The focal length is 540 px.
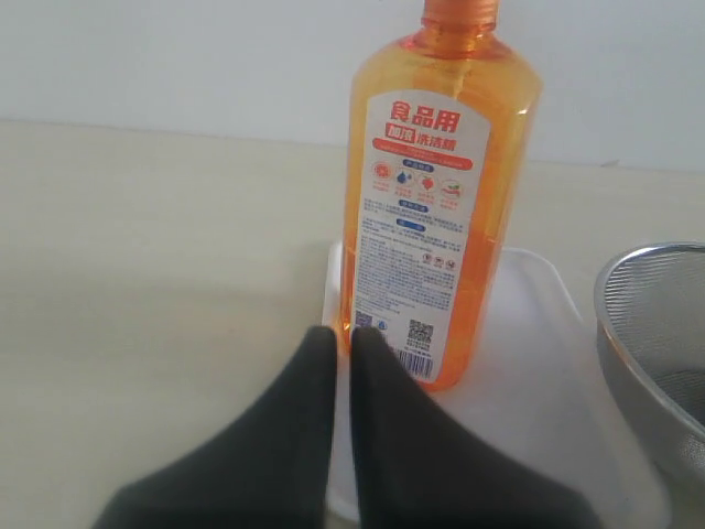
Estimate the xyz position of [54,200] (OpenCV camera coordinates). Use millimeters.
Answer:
(-265, -36, 491)

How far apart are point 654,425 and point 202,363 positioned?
0.263 m

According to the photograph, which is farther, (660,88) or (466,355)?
(660,88)

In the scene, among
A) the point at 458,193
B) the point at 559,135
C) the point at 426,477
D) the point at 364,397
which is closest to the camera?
the point at 426,477

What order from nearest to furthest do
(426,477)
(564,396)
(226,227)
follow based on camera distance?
(426,477)
(564,396)
(226,227)

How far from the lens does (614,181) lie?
638mm

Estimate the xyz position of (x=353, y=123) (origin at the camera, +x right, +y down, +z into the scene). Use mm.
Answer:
(2, -61, 283)

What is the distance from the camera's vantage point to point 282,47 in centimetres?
57.5

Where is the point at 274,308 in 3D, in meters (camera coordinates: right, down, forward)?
(-0.055, 0.050, 0.398)

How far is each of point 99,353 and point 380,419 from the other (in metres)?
0.318

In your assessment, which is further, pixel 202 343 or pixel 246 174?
pixel 246 174

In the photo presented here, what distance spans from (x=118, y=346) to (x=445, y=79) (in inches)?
10.30

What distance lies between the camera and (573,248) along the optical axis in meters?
0.507

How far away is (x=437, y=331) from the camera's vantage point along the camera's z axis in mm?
312

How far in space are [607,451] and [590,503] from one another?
0.130 ft

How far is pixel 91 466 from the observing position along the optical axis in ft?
0.930

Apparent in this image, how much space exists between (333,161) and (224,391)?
339 mm

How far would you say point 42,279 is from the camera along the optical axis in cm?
40.0

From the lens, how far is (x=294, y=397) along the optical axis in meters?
0.084

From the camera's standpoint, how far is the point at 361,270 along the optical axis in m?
0.315

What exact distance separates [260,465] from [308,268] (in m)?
0.380

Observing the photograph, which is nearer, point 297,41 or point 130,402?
point 130,402

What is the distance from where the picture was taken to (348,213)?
0.306 m
